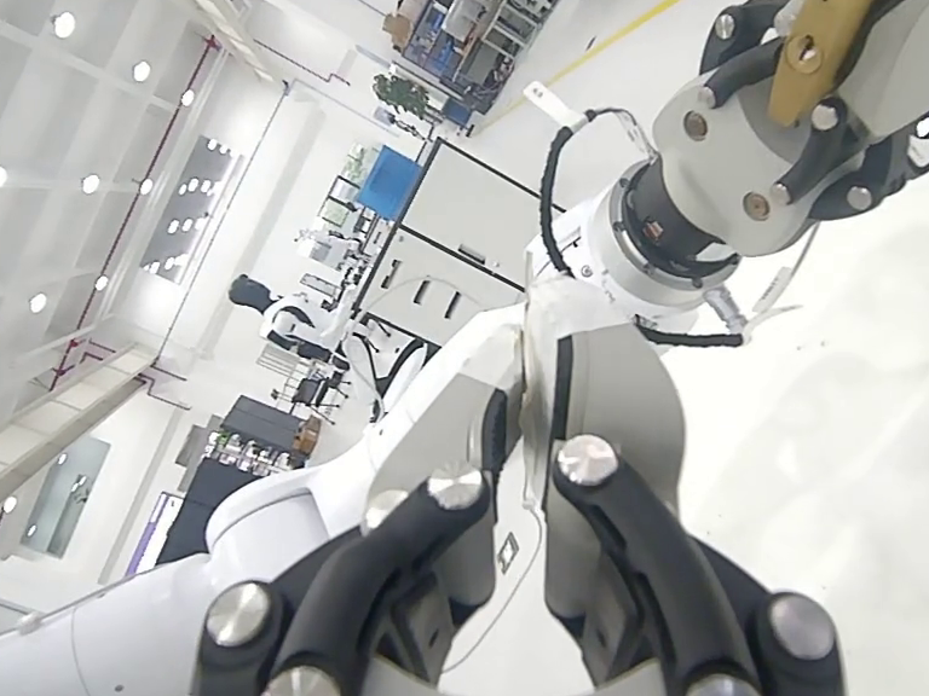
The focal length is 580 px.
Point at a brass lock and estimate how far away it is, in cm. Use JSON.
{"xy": [826, 22], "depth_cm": 14.9}
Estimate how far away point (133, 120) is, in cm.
544.3
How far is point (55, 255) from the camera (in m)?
5.227
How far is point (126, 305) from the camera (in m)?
6.042
